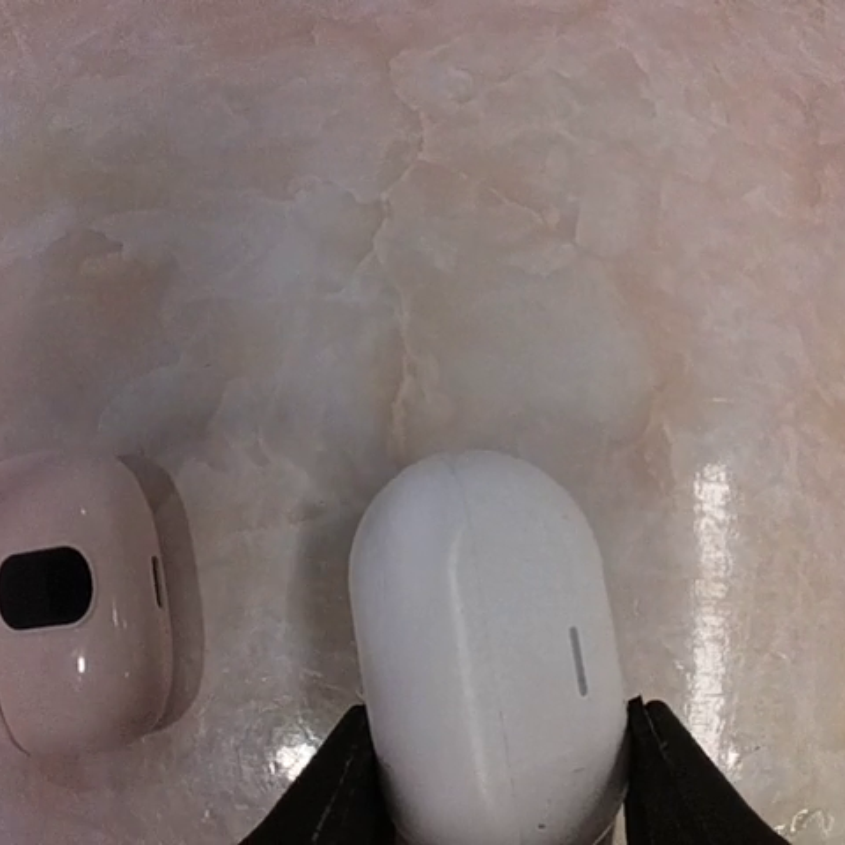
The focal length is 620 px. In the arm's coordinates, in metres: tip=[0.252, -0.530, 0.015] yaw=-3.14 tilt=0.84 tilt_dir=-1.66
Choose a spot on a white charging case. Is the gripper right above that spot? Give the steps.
White charging case: at (486, 643)
Spot straight below the gripper: (505, 731)
Offset right in the image ≈ -0.005 m
Offset up in the image ≈ 0.014 m
Image right, in the arm's axes = (cos(yaw), sin(yaw)) = (cos(-3.14), sin(-3.14)) = (-1.000, -0.002)
Image up, in the arm's axes = (-sin(yaw), cos(yaw)) = (0.002, -1.000)
Move = offset right * image right + offset up * image up = -0.005 * (-1.000, -0.002) + 0.014 * (0.002, -1.000) = (0.005, -0.014) m
Target = tip + move = (0.252, -0.530) + (0.005, -0.014) = (0.257, -0.544) m
Distance to move = sqrt(0.005^2 + (-0.014)^2) = 0.015 m
Lined up (within 0.02 m)? 0.015 < 0.02, so yes
